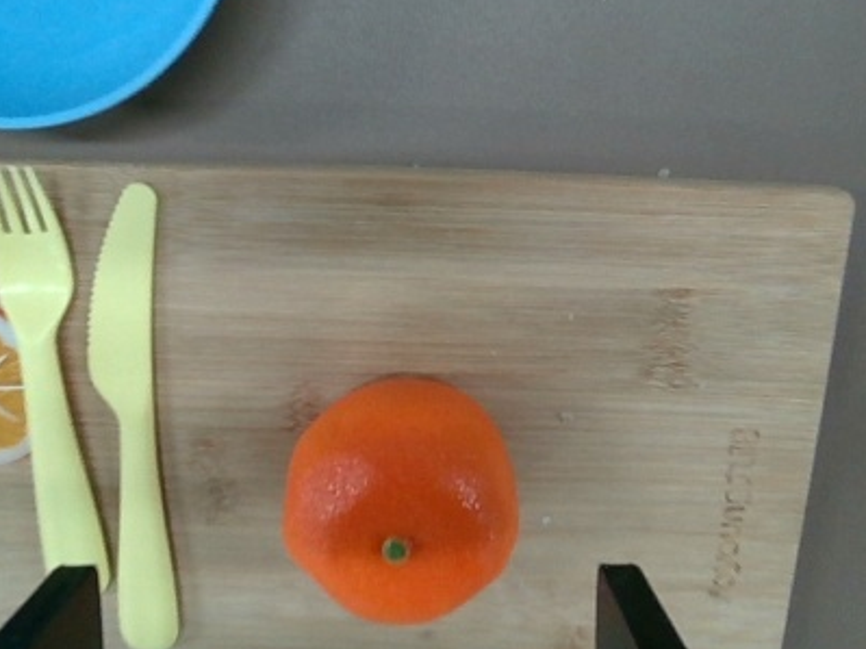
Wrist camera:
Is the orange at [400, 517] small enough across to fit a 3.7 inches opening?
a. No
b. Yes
b

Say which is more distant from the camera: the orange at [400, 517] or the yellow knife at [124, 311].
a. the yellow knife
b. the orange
a

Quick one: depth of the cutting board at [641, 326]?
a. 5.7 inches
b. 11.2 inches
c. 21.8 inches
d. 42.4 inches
b

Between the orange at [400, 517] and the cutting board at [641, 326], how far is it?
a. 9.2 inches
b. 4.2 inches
b

